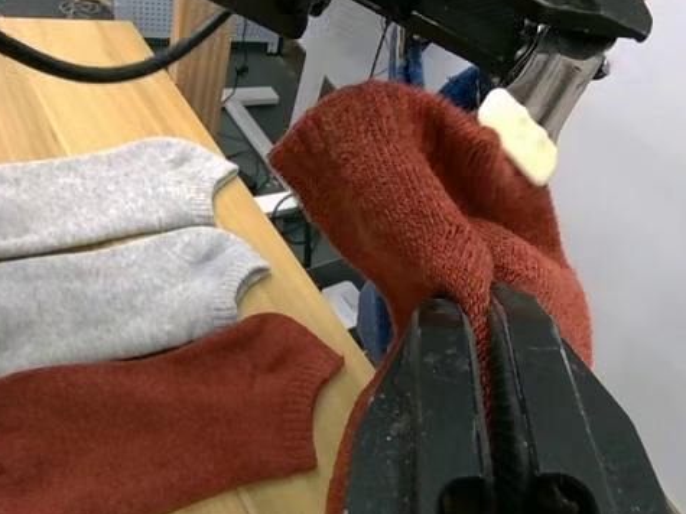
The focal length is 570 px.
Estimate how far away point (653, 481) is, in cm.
6.1
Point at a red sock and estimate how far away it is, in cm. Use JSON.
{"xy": [85, 451], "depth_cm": 25.2}
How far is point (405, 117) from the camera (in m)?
0.10
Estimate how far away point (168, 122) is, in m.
0.45
